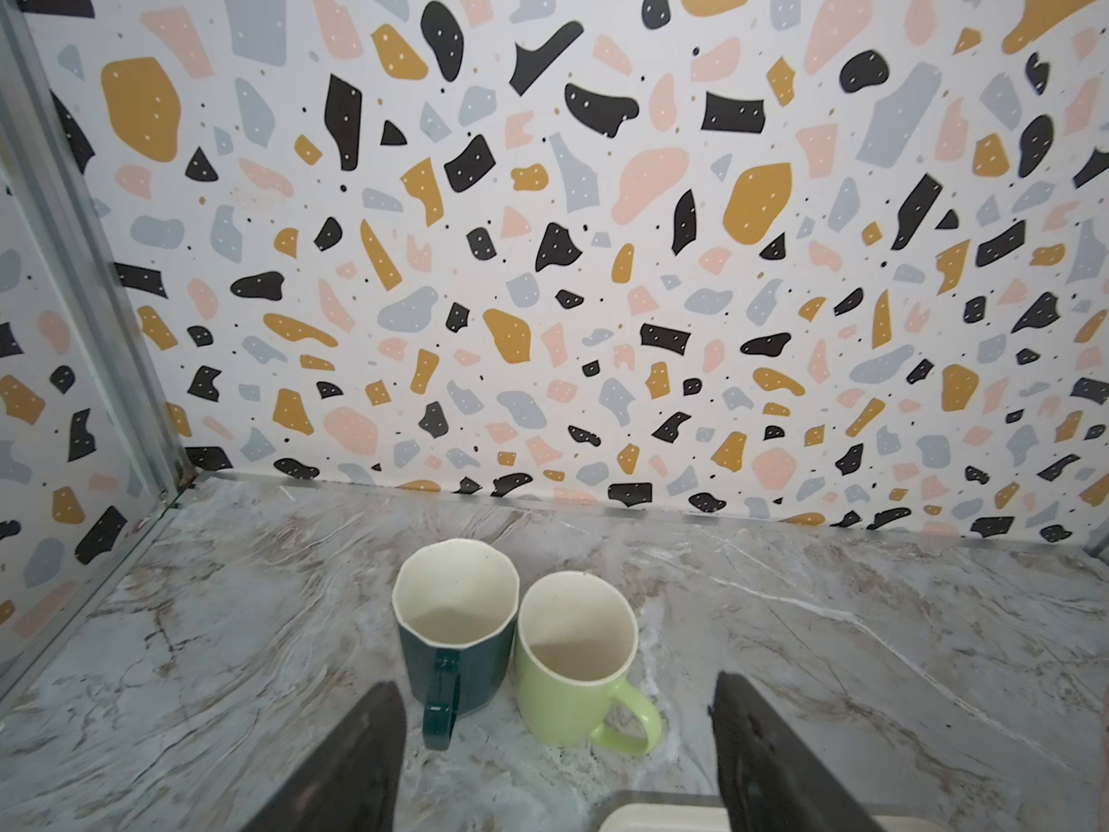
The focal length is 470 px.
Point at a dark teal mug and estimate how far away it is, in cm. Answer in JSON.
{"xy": [454, 596], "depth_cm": 36.5}
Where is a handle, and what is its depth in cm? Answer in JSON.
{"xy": [444, 684], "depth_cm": 28.3}
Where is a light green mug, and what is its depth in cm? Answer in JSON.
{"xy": [576, 622], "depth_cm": 37.1}
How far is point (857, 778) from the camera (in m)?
0.370
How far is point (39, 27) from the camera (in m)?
0.336
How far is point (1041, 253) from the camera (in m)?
0.457
